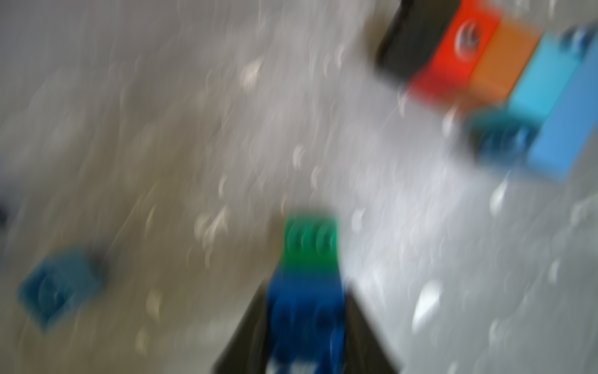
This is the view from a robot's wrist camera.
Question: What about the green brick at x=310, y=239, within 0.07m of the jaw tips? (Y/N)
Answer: Y

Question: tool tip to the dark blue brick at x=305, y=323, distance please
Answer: 0.015m

